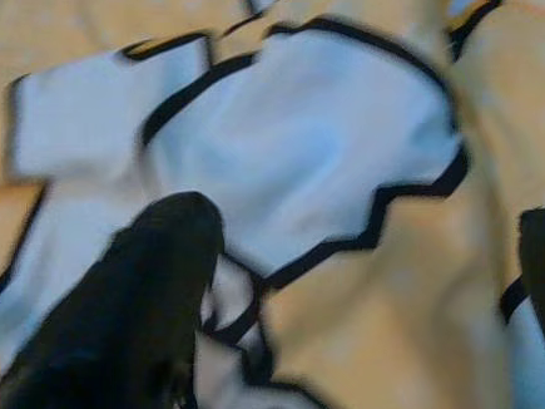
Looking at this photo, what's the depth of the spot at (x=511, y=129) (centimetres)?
The spot at (x=511, y=129) sits about 17.7 centimetres away.
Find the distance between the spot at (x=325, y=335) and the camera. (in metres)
Somewhere near 0.168 metres.
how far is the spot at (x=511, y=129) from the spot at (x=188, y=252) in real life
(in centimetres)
I'd say 13.8 centimetres.
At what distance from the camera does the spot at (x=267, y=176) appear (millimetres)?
About 176 millimetres.
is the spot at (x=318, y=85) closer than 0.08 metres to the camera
No
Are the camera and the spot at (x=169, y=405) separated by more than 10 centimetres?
No
